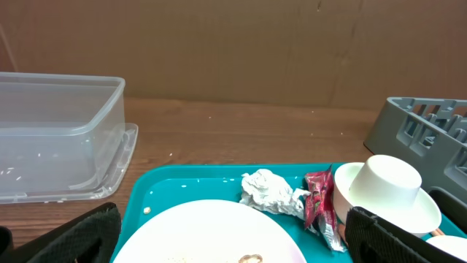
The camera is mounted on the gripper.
> Which way would a fan aimed from the paper ball at the cup push the air, left or right as seen by the camera?
right
> Quick one: tapping the paper ball to move it nearer the cup. left or right side, as seen in the image?
left
> If a marble started at the wrapper and rolled straight toward the left edge of the photo, would it cross the photo's centre line?
yes
> If a rail moved the gripper sideways until it reached the wrapper, would it carry the gripper right or left in the camera image?
right
